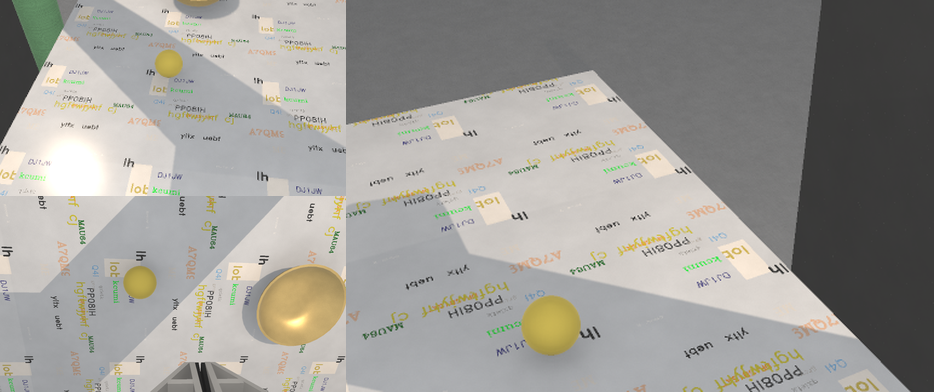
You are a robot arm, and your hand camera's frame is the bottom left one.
The distance of the bowl at (301, 304) from the ball at (140, 282) is about 22.6 centimeters.
The spot at (78, 213) and the spot at (42, 357) are 21.0 centimeters apart.
Of the ball at (140, 282) and the spot at (323, 351), the one nearer the lens is the ball at (140, 282).
The range offset of the spot at (254, 294) beyond the spot at (135, 196) is 6.1 centimeters.
Seen from the camera, the bowl at (301, 304) lies at a depth of 36.6 centimeters.
Comparing the spot at (161, 230) and the spot at (42, 357), the more distant object is the spot at (42, 357).
